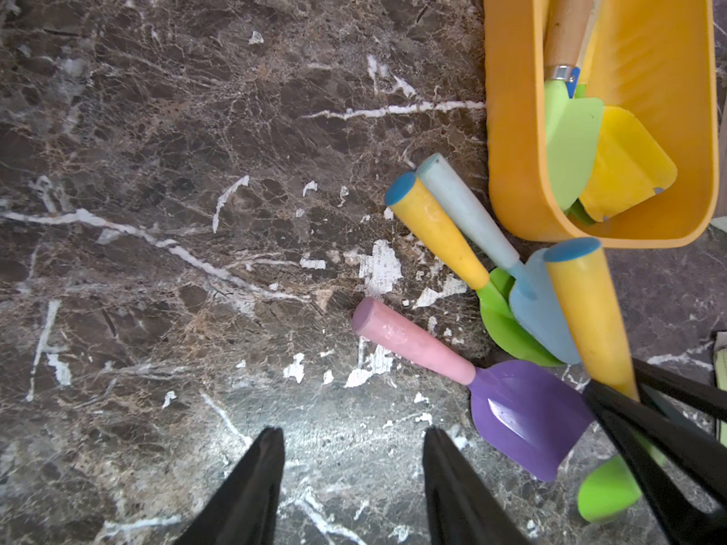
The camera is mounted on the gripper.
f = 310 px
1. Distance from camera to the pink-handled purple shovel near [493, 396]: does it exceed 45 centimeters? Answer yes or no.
no
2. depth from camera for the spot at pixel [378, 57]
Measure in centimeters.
23.3 centimeters
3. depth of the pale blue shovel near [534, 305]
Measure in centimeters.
24.8 centimeters
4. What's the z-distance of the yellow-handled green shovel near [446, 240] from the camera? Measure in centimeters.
20.4 centimeters
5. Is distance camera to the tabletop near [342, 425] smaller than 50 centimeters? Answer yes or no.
yes
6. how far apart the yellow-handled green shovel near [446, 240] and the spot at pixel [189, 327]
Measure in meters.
0.175 meters
